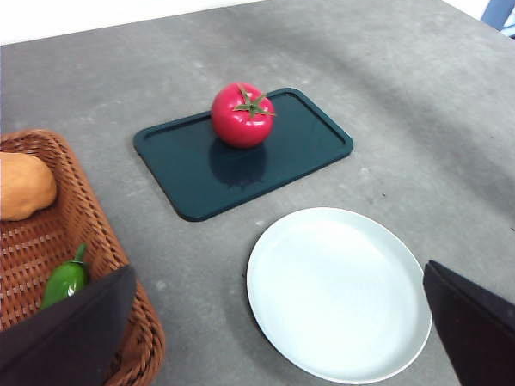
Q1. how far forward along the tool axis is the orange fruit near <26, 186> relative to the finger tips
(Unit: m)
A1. 0.233 metres more.

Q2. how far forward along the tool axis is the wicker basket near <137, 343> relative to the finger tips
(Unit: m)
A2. 0.126 metres more.

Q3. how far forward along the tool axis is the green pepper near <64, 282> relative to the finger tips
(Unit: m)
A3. 0.167 metres more.

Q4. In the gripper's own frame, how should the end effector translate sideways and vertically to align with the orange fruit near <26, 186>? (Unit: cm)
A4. The sideways and vertical offset from the gripper's axis to the orange fruit near <26, 186> is 23.7 centimetres to the left and 6.1 centimetres down.

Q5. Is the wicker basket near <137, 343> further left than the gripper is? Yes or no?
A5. yes

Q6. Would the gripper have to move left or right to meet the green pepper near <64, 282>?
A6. I'd say left.

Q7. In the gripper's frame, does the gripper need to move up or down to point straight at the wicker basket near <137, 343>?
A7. In the gripper frame, pointing straight at the wicker basket near <137, 343> requires the gripper to move down.

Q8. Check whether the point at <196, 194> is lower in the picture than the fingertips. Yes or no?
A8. No.

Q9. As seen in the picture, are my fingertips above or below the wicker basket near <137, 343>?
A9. The fingertips appear above the wicker basket near <137, 343> in the picture.

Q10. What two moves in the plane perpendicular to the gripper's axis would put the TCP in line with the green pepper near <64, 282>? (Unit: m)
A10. To line the gripper up with the green pepper near <64, 282> in its own frame, it should move 0.179 metres to the left and 0.120 metres down.

